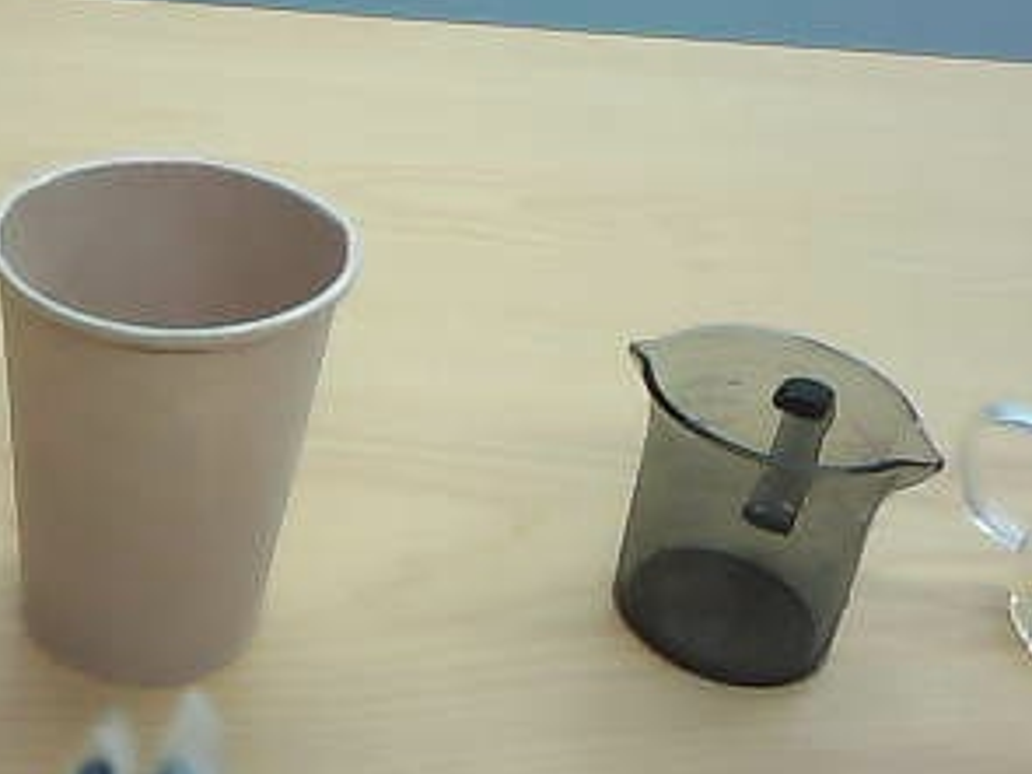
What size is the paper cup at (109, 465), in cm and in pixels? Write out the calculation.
True span ≈ 10.8 cm
Opposite edges: (56, 656), (195, 164)
Span in pixels = sqrt((195 - 56)^2 + (656 - 164)^2) = 511 px
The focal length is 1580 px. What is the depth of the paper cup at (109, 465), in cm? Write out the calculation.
Depth = focal length * true span / span in pixels = 1580 * 10.8 / 511 = 33.4 cm
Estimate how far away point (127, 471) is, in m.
0.30
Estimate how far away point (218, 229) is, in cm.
34.6
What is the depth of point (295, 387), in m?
0.31
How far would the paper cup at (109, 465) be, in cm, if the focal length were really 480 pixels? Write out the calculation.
Depth = focal length * true span / span in pixels = 480 * 10.8 / 511 = 10.1 cm
